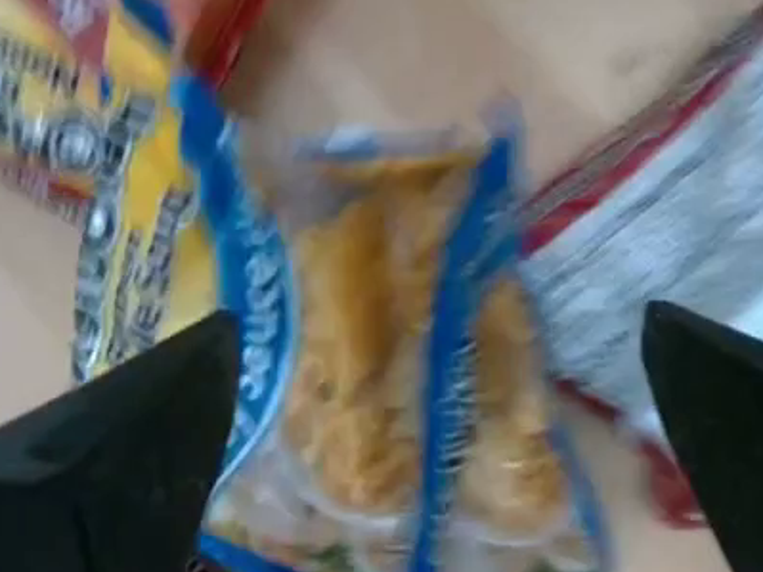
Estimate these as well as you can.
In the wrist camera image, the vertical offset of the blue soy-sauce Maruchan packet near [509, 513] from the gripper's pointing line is seven centimetres down.
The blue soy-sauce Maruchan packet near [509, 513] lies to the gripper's right.
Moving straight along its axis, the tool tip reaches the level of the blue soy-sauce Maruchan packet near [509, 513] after three centimetres.
